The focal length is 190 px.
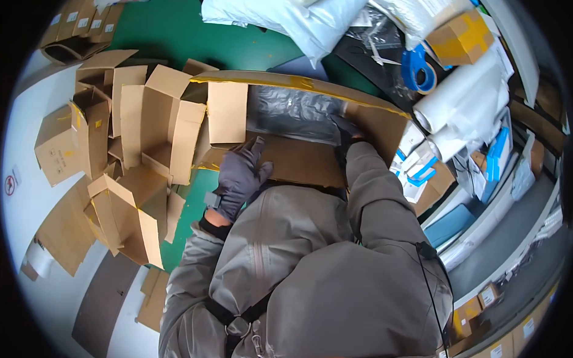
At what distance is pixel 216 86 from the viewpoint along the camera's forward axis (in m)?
0.464

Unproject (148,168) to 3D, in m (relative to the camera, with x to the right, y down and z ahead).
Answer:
(-0.787, -0.059, 0.855)

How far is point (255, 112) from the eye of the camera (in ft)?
2.383

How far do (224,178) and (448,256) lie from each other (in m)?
1.555

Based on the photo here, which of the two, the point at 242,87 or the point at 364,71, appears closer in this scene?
the point at 364,71

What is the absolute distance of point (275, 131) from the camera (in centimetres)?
70.3

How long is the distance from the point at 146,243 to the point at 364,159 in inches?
42.33

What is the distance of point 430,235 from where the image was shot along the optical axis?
1138 mm

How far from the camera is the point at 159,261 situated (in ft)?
2.613

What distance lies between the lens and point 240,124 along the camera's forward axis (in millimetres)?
541

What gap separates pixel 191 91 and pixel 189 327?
78.4 centimetres

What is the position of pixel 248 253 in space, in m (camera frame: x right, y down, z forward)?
(-0.054, 0.106, 0.248)

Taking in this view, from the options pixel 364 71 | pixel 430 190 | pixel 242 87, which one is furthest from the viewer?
pixel 430 190

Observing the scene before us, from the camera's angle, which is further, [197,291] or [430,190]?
[430,190]

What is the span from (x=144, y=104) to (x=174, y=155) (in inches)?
18.99

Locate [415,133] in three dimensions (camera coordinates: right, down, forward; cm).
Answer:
(70.2, -25.4, 82.7)

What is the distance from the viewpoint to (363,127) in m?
0.541

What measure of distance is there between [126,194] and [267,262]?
0.706 meters

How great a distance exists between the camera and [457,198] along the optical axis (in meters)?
1.018

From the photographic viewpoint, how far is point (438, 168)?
0.912m

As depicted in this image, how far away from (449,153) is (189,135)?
1.030 m

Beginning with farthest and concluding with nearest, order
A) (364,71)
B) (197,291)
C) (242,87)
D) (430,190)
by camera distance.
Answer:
(430,190) → (242,87) → (364,71) → (197,291)
